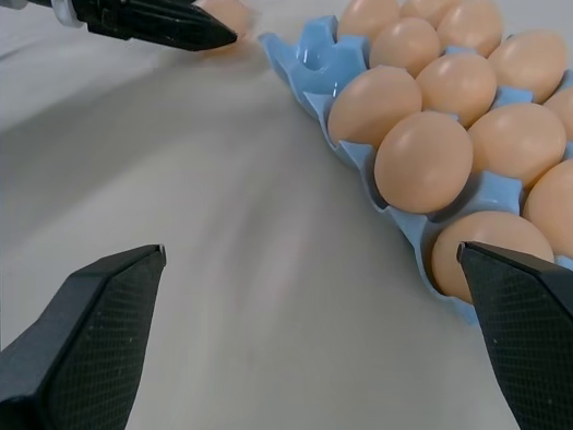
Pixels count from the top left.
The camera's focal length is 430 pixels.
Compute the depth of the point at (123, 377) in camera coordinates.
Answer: Close to 7.7 centimeters.
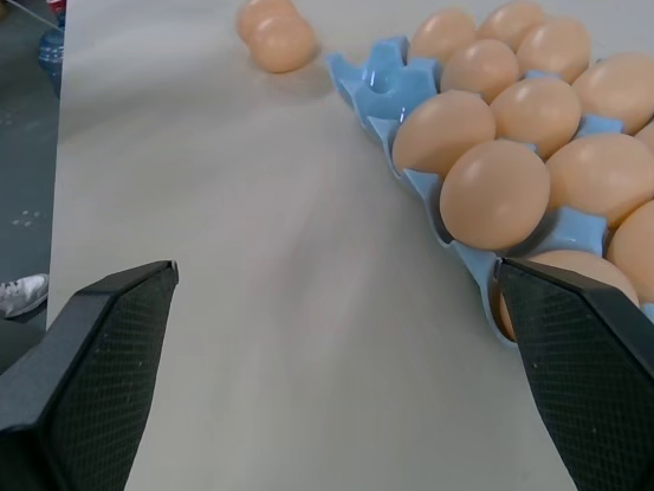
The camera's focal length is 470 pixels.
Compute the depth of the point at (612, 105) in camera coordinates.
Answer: Close to 23.2 centimeters.
